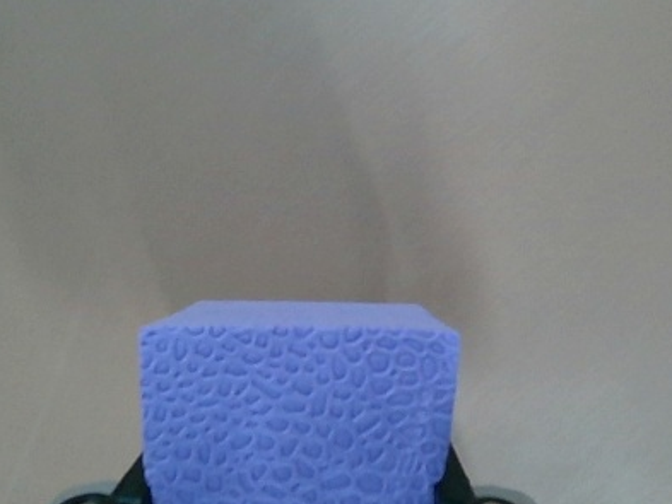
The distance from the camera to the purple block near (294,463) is 132 mm.
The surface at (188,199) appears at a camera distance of 219 mm.
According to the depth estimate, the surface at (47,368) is 226 mm from the camera.
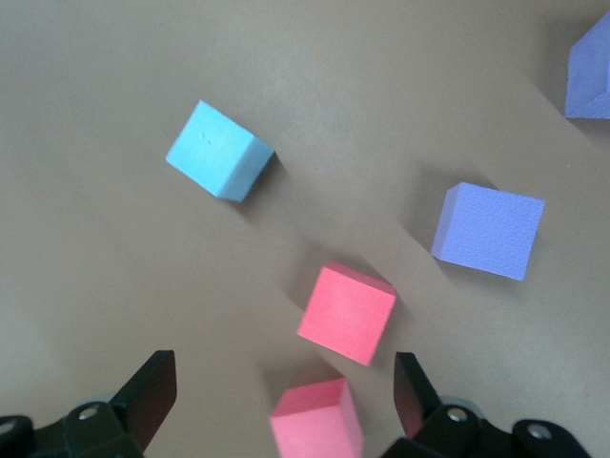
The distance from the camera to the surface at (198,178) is 317 mm.
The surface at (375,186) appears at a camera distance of 345 mm.
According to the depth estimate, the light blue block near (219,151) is 313 mm from the camera.
